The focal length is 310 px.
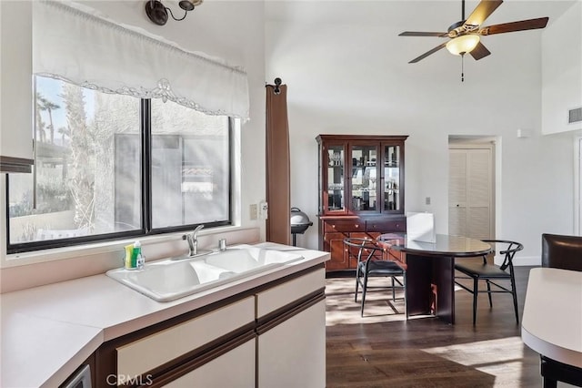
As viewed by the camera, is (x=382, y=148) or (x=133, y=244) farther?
(x=382, y=148)

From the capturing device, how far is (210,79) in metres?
1.94

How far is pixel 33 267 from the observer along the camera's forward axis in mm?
1262

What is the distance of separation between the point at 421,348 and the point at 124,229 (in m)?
2.33

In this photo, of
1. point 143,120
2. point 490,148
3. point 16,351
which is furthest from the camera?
point 490,148

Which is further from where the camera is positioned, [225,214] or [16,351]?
[225,214]

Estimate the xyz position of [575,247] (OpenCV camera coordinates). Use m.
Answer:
(1.88, 0.35, 2.05)

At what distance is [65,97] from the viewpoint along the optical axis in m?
1.52

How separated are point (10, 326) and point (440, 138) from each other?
5138 millimetres

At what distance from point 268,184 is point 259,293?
124 cm

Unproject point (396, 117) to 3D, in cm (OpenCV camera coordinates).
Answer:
(160, -116, 471)

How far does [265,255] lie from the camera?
192cm

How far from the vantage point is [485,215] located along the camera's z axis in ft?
20.5

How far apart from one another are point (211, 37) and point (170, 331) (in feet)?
5.85

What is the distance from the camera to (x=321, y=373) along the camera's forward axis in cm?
183

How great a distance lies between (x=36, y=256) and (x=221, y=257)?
86 centimetres

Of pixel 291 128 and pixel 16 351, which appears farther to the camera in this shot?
pixel 291 128

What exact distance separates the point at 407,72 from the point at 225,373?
4759mm

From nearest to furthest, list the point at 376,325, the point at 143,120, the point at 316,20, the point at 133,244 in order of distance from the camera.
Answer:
the point at 133,244 < the point at 143,120 < the point at 376,325 < the point at 316,20

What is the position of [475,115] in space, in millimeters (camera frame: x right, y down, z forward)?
(2871, -1226, 4828)

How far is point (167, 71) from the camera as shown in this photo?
5.59ft

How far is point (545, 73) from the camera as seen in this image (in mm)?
4816

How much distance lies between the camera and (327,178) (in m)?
4.34
